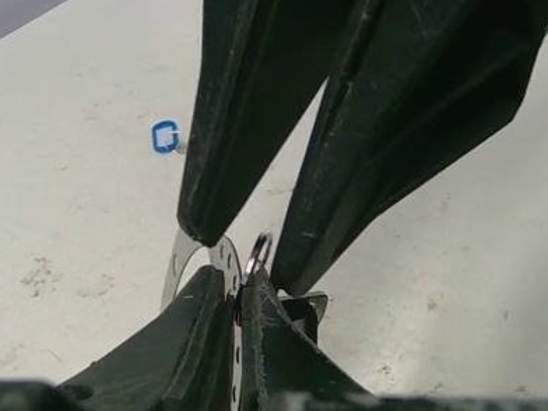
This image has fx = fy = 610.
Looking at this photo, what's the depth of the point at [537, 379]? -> approximately 32.8 centimeters
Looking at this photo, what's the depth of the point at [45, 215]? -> approximately 46.8 centimeters
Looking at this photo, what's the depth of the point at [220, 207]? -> approximately 14.3 centimeters
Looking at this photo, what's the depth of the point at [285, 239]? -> approximately 13.1 centimeters
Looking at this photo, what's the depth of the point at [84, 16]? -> approximately 77.1 centimeters
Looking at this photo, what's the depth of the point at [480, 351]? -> approximately 34.4 centimeters
